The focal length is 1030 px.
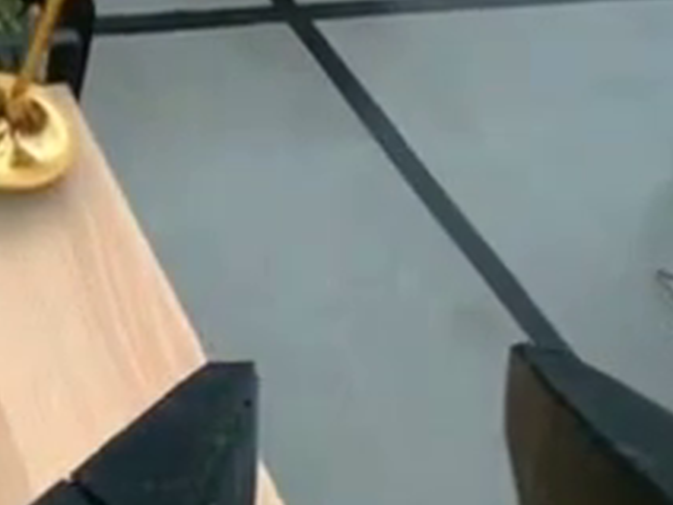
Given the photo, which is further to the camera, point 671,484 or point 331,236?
point 331,236

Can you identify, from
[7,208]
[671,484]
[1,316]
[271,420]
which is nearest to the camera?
[671,484]

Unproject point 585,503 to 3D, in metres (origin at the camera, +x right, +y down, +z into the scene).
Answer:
(0.020, 0.020, 0.086)

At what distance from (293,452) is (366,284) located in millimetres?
419

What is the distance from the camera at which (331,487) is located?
160.0 cm

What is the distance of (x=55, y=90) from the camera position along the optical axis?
1.704ft

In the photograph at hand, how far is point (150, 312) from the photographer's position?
0.444m

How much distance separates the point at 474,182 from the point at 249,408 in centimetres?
219.3

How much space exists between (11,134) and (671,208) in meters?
2.166

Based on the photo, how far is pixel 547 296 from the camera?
207.4cm

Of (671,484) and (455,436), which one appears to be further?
(455,436)

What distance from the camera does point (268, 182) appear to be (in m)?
2.048

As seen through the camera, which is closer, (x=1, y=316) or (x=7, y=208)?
(x=1, y=316)

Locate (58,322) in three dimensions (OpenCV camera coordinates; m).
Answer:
(-0.117, 0.029, 0.426)

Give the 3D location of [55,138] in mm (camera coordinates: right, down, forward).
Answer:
(-138, -56, 491)

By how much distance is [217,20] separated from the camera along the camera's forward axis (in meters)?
2.385

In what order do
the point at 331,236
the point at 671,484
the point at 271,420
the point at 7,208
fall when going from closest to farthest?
the point at 671,484
the point at 7,208
the point at 271,420
the point at 331,236

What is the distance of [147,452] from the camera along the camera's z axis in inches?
3.07

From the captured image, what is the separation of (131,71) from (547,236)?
954mm

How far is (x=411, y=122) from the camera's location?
7.661 feet

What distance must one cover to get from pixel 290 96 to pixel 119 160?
0.470 metres

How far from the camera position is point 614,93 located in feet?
8.885

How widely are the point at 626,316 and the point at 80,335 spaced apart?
1820 millimetres
